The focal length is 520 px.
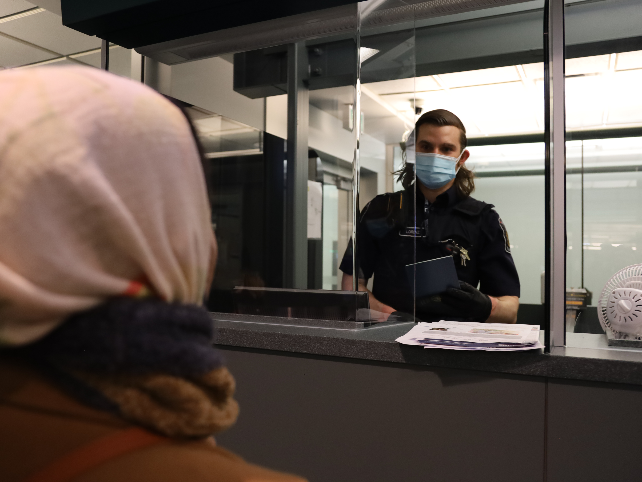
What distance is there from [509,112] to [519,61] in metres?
1.79

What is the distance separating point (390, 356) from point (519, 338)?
0.33 meters

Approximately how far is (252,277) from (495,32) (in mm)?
2307

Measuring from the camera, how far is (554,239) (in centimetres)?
134

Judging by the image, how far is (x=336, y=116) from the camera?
2476 millimetres

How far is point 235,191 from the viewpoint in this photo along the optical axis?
3508mm

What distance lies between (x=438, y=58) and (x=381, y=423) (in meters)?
2.86

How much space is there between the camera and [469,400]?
1.29m

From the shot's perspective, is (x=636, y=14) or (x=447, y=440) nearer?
(x=447, y=440)

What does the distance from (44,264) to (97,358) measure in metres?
0.08

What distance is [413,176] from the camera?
6.16 feet

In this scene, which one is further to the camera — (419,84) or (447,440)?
(419,84)

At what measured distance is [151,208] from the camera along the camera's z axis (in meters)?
0.39

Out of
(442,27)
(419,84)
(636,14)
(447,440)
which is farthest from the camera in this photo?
(419,84)

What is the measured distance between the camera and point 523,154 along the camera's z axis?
538 cm

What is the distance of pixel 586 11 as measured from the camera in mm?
2506

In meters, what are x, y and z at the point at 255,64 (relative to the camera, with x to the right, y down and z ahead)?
(-0.33, -0.89, 2.62)

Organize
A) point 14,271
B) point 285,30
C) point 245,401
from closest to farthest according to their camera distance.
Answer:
point 14,271
point 245,401
point 285,30

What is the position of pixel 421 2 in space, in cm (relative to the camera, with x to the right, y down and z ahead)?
(37, -88, 193)

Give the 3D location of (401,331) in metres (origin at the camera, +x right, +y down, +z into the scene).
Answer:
(0.26, 0.29, 1.64)

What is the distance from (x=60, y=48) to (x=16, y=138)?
194 inches

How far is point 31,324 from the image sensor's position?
1.20 ft
